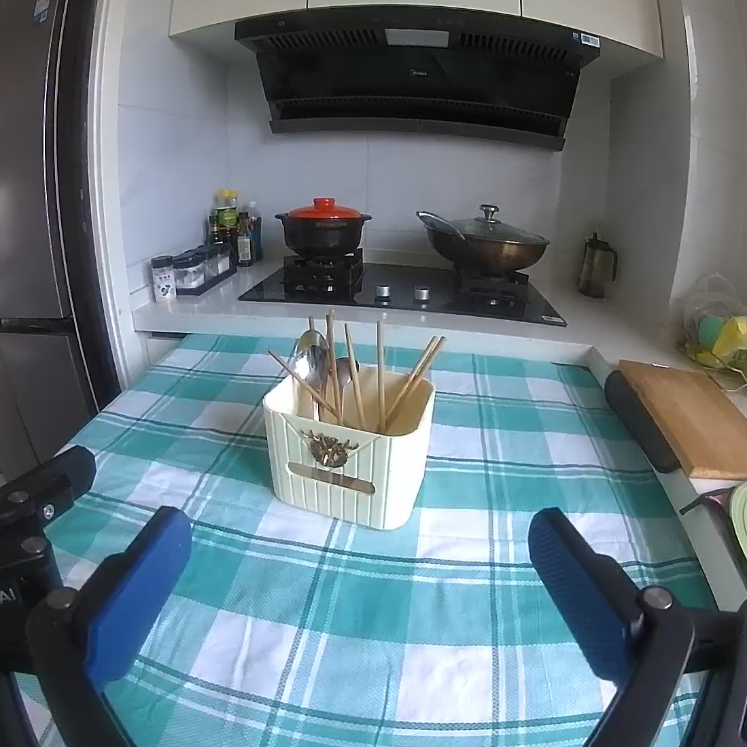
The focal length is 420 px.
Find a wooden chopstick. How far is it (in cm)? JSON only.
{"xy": [434, 346], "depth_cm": 47.6}
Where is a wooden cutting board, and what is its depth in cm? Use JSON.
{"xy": [714, 442], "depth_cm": 42.0}
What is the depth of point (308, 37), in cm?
77.2
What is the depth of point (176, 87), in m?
0.837
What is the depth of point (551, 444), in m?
0.564
